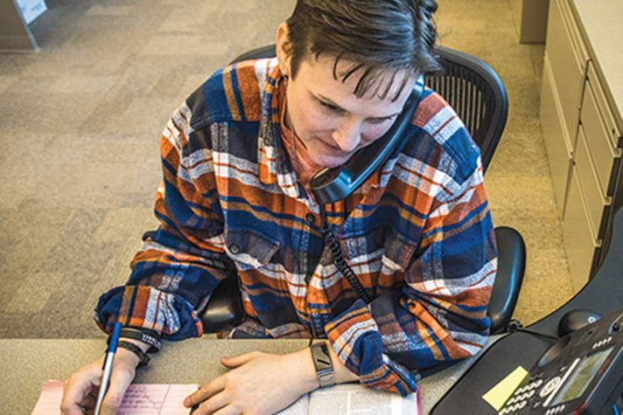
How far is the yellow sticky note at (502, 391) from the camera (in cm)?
89.1
